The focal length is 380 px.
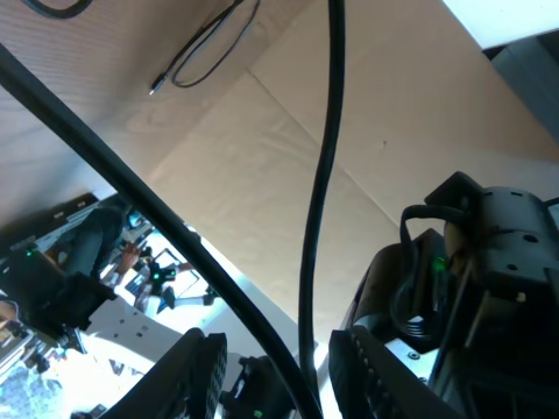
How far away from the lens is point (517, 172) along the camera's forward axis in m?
0.93

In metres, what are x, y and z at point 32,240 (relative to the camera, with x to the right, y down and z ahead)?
(-0.322, 0.040, 0.483)

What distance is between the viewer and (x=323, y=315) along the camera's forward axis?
1.04 meters

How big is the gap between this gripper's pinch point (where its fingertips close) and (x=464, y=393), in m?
0.07

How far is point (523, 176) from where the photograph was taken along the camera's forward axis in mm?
931

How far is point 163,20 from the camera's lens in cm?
35.8

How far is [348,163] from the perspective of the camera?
94.5 cm

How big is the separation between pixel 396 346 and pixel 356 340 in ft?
0.47

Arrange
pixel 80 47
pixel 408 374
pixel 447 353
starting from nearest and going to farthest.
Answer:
pixel 408 374, pixel 447 353, pixel 80 47

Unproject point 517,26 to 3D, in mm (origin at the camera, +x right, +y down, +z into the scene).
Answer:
(447, -345, 712)

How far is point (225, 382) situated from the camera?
0.42m

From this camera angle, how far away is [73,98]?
335 mm

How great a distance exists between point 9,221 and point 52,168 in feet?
0.30

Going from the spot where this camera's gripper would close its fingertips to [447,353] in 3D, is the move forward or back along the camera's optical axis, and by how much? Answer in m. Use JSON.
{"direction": "forward", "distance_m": 0.042}

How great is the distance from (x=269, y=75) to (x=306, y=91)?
0.320 ft

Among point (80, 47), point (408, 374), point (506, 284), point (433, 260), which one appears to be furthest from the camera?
point (80, 47)

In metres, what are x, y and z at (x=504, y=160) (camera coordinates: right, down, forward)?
(0.548, -0.121, 0.925)

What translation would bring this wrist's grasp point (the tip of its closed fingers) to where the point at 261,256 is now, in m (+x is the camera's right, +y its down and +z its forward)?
(-0.047, 0.093, 0.924)

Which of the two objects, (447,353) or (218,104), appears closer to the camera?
(447,353)

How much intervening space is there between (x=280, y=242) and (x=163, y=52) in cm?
65.6

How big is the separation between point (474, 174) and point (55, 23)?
36.76 inches

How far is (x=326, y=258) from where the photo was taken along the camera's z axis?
3.298ft

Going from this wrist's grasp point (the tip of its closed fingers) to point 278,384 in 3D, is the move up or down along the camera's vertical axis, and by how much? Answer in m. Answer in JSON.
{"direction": "down", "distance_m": 0.161}

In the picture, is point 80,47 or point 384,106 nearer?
point 80,47

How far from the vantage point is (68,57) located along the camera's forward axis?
0.28 m

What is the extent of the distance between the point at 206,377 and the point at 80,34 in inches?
11.02
